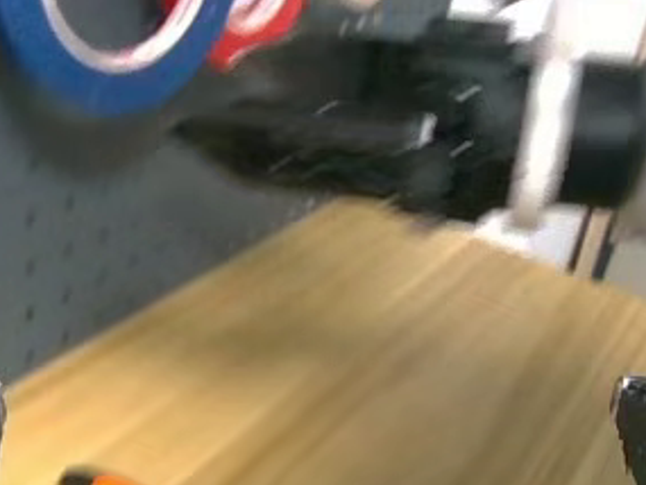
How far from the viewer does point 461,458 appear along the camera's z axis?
0.428 m

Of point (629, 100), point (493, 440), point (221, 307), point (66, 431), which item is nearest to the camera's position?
point (629, 100)

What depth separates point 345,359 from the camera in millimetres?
481

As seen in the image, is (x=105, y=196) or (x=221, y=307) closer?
(x=105, y=196)

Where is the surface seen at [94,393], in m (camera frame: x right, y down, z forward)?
(-0.110, 0.071, 0.409)

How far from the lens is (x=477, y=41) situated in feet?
0.935

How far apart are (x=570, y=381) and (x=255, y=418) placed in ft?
0.642

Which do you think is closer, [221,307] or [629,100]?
[629,100]

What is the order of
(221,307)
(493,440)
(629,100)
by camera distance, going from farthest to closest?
(221,307) > (493,440) > (629,100)

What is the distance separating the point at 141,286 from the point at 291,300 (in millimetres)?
94

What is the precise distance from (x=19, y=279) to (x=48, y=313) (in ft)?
0.104

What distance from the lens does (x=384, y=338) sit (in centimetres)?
50.9

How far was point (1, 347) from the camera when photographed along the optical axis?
388 mm

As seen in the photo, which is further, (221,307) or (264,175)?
(221,307)

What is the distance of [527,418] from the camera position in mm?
471

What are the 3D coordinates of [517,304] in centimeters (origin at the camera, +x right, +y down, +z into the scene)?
(12.2, 4.1, 58.5)

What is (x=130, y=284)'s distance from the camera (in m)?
0.463

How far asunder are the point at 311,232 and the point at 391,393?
0.178 meters

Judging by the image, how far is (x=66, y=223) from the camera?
0.400 metres

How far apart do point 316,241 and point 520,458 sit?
0.719ft

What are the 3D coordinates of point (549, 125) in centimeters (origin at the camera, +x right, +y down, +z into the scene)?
(6.7, -3.5, 28.2)

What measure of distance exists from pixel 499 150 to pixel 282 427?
0.624ft

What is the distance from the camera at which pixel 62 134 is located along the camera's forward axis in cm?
37.6
